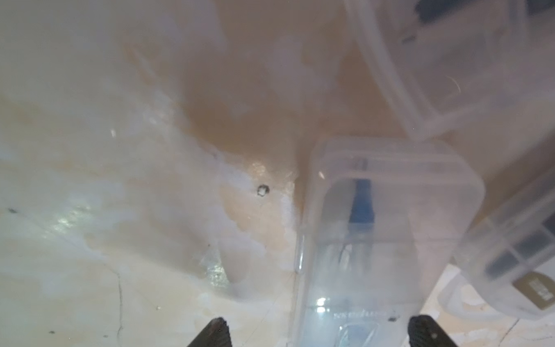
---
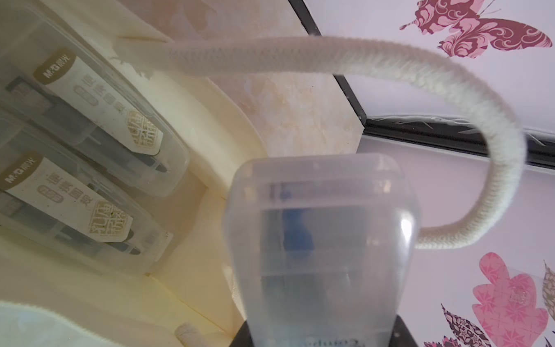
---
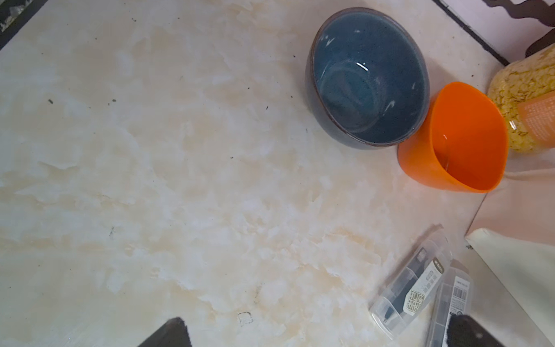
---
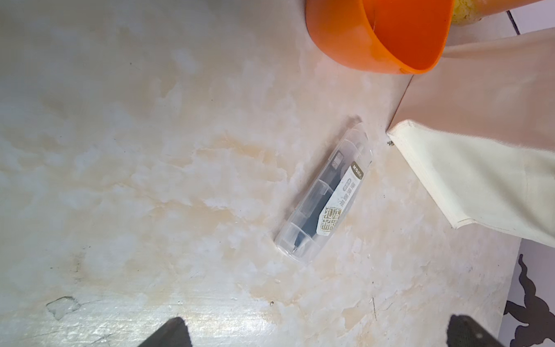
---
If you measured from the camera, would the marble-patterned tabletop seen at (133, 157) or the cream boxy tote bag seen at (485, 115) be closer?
the marble-patterned tabletop
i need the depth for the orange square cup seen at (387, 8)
25.5 centimeters
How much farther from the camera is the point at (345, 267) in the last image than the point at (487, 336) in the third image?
21.5 centimeters
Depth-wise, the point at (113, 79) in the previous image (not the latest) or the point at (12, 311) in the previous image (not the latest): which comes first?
the point at (12, 311) in the previous image (not the latest)
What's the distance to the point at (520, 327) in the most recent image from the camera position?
60.0 centimeters
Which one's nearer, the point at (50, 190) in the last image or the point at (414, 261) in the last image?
the point at (50, 190) in the last image
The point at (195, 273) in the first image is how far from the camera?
9.9 centimeters
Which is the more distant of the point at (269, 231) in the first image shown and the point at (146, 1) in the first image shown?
the point at (269, 231) in the first image shown
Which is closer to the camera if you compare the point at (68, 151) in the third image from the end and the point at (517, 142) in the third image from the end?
the point at (517, 142) in the third image from the end
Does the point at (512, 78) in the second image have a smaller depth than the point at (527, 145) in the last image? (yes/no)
no
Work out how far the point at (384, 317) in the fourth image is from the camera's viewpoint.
33.6 centimeters
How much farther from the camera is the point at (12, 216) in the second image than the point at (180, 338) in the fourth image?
6.8 centimeters
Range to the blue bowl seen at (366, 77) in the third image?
33.1 centimeters
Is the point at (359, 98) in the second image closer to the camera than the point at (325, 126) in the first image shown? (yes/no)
no
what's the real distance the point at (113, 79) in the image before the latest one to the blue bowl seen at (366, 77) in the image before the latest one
26.7 centimeters
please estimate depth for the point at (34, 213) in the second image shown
17.0 centimeters
